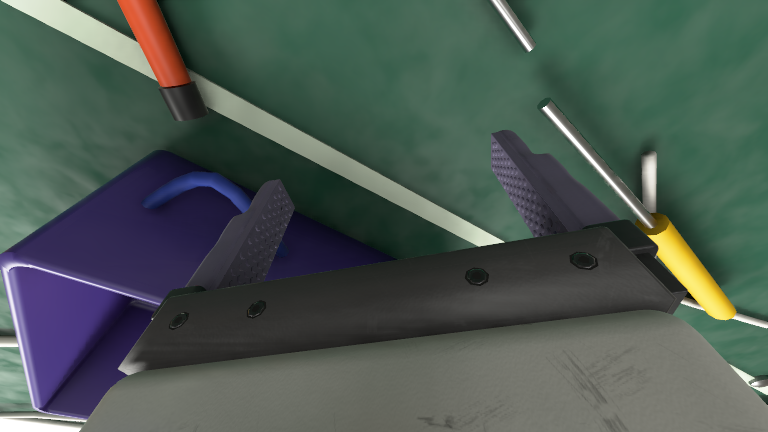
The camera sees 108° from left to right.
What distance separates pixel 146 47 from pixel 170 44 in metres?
0.01

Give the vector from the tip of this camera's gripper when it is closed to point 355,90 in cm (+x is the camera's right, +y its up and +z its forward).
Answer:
(-2.2, 7.4, 6.6)

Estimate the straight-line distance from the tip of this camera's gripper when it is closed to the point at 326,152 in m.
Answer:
0.11

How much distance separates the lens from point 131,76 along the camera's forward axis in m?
0.21

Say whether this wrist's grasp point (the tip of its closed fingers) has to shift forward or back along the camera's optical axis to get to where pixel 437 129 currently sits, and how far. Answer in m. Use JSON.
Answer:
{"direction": "forward", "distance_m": 0.085}

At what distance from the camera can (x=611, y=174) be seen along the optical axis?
23.3 centimetres

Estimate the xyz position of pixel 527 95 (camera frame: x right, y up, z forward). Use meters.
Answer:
(0.112, 0.094, 0.220)

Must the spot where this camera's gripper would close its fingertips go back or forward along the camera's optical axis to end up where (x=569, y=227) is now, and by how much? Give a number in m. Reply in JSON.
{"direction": "back", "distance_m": 0.071}

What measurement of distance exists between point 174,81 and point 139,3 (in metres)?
0.04

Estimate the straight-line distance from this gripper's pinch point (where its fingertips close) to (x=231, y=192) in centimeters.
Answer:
10.5

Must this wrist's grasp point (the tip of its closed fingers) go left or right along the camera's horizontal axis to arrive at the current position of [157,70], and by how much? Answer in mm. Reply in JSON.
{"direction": "left", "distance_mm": 151}

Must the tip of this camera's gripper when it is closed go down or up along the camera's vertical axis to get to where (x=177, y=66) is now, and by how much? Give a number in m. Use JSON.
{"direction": "up", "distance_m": 0.079}

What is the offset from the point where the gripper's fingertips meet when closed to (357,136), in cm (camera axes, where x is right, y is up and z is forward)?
(-2.3, 4.5, 8.8)

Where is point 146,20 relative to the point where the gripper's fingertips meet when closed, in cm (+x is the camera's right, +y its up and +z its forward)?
(-14.6, 9.7, 2.2)

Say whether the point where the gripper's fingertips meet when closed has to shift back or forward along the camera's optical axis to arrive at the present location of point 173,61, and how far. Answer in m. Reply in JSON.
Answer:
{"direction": "forward", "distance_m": 0.038}

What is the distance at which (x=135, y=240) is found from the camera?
17.9cm

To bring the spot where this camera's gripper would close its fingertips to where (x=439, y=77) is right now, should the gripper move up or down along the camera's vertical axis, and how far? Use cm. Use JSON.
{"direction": "up", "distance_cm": 8.1}

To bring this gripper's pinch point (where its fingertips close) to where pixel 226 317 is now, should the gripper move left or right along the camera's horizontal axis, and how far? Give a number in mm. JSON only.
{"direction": "left", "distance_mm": 37}

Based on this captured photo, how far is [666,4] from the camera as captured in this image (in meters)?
0.18

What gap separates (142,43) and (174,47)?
0.02 metres
